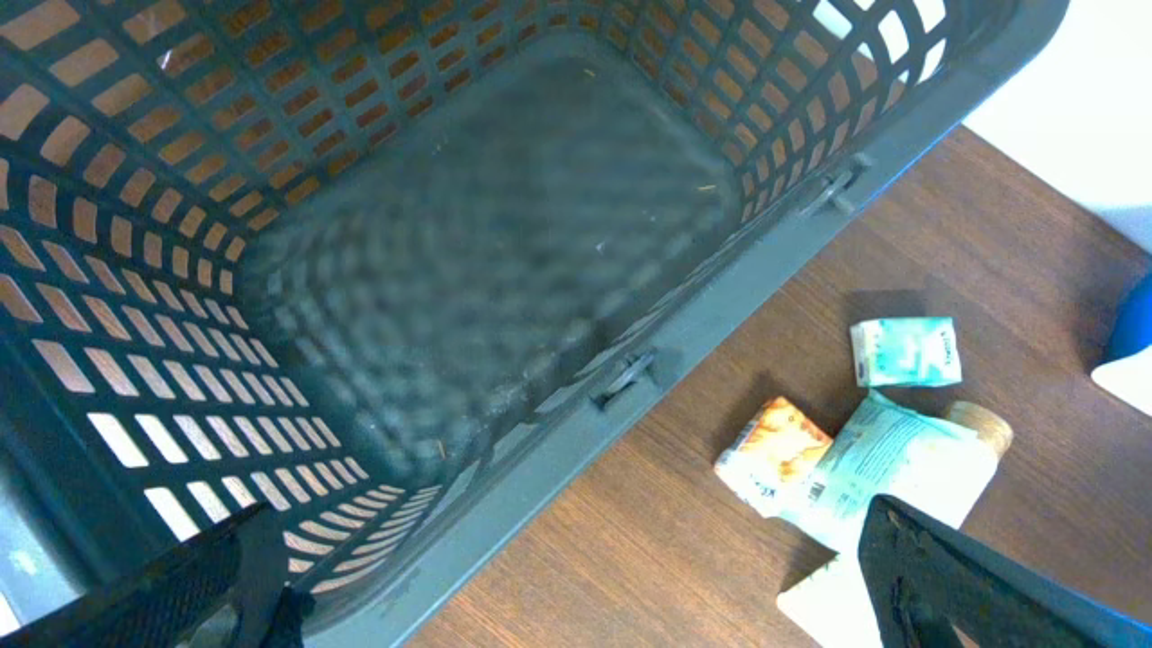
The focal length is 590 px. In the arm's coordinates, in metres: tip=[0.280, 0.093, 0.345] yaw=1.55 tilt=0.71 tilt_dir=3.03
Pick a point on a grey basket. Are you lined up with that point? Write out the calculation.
Grey basket: pixel (398, 225)
Where the gripper would land, going straight down: (556, 506)
Error right in the picture ≈ -0.106 m
Error up in the picture ≈ 0.179 m
Picture right, in the arm's axes = (cos(yaw), sin(yaw)) = (cos(1.55), sin(1.55)) = (0.021, 1.000)
Picture up, in the arm's axes = (-sin(yaw), cos(yaw)) = (-1.000, 0.021)
Move = error right × picture right + error up × picture up = -0.106 × (0.021, 1.000) + 0.179 × (-1.000, 0.021) = (-0.181, -0.102) m
Goal = tip + move = (0.280, 0.093) + (-0.181, -0.102) = (0.099, -0.009) m
Length of the move = √((-0.181)² + (-0.102)²) = 0.208 m
Lined up (within 0.02 m)? 0.208 ≥ 0.02, so no
